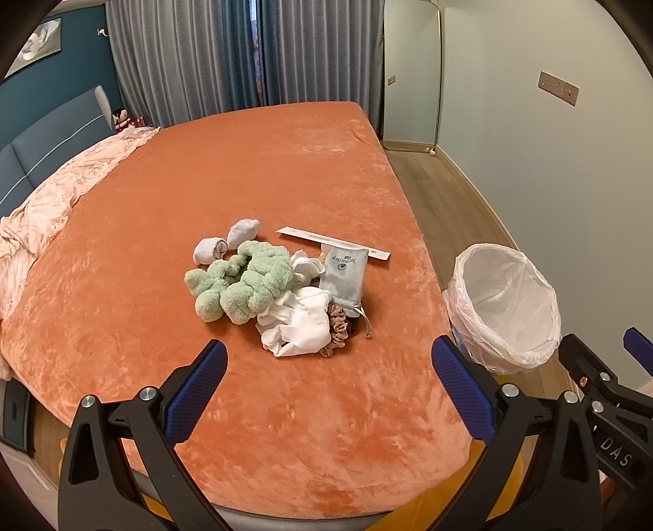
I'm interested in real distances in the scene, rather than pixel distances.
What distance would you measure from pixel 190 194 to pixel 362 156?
0.55 m

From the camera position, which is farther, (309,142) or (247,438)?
(309,142)

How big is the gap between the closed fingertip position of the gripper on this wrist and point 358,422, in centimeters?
21.8

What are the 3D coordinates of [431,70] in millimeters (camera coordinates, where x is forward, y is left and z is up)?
(1475, -854, 1614)

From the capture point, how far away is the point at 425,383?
300mm

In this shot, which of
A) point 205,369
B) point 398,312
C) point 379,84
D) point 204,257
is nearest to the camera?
point 205,369

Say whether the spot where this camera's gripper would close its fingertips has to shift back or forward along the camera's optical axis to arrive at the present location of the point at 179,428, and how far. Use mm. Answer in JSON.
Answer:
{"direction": "back", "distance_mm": 67}

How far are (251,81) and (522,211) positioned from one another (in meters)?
2.05

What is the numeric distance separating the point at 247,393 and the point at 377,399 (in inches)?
6.82

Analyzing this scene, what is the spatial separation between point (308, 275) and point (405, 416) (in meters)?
0.24

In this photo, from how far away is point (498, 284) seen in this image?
0.47m

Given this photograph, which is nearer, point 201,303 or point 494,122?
point 201,303

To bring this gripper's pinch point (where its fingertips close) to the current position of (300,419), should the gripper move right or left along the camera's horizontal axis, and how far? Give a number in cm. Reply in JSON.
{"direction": "left", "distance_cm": 3.4}

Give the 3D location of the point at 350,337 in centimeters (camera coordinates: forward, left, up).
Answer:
(35.3, -3.3, -10.4)

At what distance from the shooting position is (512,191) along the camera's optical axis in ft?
3.46

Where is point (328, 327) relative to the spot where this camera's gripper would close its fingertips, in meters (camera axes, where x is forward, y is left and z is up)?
(0.186, -0.001, -0.044)

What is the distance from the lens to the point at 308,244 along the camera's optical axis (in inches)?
19.25

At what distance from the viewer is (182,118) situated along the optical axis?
168.8cm

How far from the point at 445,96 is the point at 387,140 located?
0.67m

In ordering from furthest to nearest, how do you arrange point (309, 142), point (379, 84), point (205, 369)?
point (379, 84) > point (309, 142) > point (205, 369)

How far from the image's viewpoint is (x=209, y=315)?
33.9 centimetres

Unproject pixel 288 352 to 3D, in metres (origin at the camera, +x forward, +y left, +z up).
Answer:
(0.328, 0.053, -0.119)

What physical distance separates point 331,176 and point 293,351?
49.7 cm

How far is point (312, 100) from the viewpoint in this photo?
1.72m

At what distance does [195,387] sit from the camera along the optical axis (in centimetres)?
8.2

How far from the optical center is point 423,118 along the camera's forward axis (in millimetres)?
1797

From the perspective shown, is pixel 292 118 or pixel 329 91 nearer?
pixel 292 118
